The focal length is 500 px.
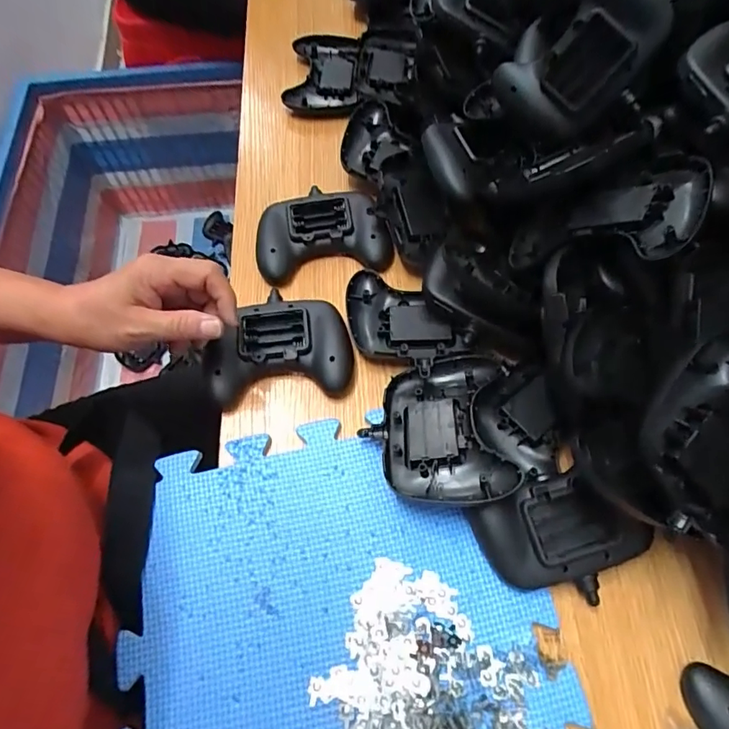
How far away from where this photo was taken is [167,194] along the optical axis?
4.370 feet

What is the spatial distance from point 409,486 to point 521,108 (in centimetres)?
32.3

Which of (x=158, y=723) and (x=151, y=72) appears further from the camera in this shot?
(x=151, y=72)

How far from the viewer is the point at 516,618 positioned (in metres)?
0.33

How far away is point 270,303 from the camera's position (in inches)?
17.01

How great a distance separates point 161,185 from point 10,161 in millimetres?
333

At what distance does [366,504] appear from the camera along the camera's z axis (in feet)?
1.18

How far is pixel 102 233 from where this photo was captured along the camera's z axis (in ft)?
4.54

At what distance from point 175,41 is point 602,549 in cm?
118.7

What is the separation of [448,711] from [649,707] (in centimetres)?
12.9

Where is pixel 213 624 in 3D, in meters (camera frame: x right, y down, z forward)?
(-0.100, 0.172, 0.331)

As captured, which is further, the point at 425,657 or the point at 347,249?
the point at 347,249

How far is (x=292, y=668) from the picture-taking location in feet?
1.04

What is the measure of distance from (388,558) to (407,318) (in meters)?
0.19

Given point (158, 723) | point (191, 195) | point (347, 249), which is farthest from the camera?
point (191, 195)

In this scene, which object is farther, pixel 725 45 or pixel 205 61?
pixel 205 61

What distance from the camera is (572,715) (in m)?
0.31

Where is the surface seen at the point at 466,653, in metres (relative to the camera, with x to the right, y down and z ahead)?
(0.065, 0.184, 0.318)

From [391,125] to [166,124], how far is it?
842mm

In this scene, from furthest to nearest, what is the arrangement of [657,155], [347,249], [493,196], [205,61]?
[205,61], [347,249], [493,196], [657,155]

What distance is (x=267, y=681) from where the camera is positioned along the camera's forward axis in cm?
31.5

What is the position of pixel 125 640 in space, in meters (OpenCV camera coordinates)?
(-0.159, 0.183, 0.332)

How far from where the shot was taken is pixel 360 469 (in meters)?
0.37
